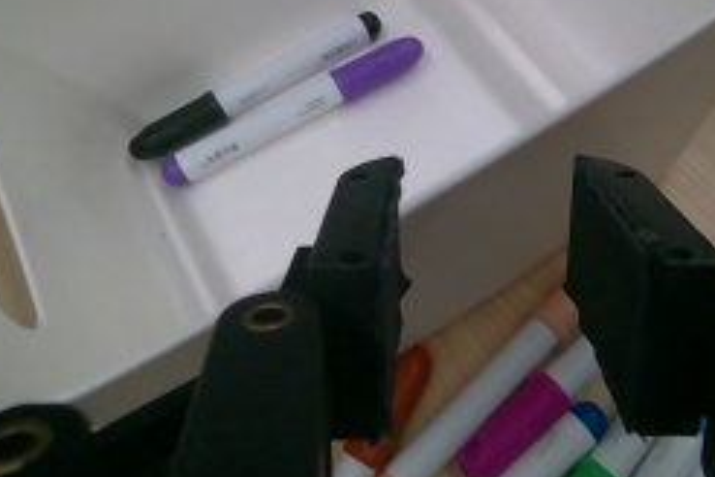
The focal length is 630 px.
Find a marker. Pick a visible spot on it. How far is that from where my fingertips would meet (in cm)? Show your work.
Where the fingertips would meet: at (482, 200), depth ≈ 11.2 cm
Marker: at (207, 111), depth ≈ 29.2 cm
Ahead = object depth - fingertip depth = 29.2 - 11.2 = 18.0 cm
Right of the fingertips ≈ -11.3 cm
Down from the fingertips ≈ -3.0 cm
Total distance = √(ahead² + right² + down²) = √(18.0² + (-11.3)² + (-3.0)²) = 21.5 cm
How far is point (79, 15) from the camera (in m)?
0.249
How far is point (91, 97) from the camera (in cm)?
27.7
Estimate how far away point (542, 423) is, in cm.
23.1
